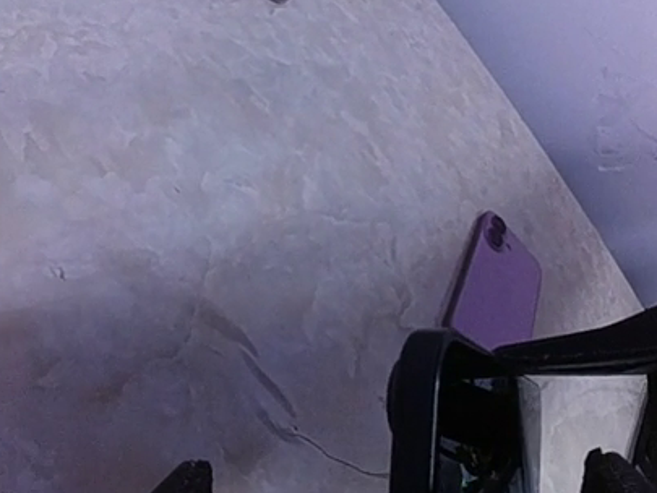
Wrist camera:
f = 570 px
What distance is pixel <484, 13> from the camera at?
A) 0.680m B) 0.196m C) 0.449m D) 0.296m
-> A) 0.680m
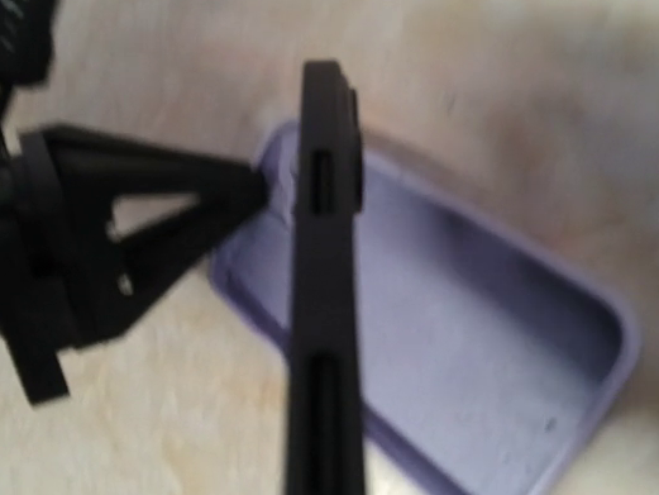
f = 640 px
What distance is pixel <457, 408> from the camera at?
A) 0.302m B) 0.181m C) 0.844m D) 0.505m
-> B) 0.181m
